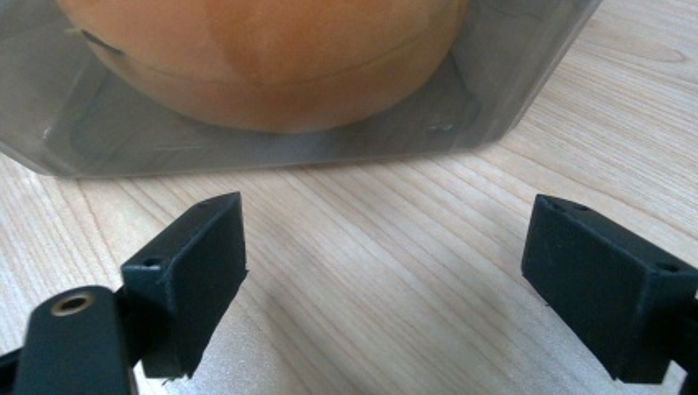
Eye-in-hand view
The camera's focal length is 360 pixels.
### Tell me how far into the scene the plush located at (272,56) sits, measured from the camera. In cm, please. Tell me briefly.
The camera is 8.7 centimetres from the plush located at (272,56).

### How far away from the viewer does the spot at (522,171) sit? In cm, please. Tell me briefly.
About 13.3 centimetres.

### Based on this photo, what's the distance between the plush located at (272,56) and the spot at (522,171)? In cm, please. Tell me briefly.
Around 9.9 centimetres.

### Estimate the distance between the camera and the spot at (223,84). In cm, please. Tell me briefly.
It's about 9.3 centimetres away.

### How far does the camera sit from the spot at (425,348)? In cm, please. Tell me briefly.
Roughly 10.2 centimetres from the viewpoint.

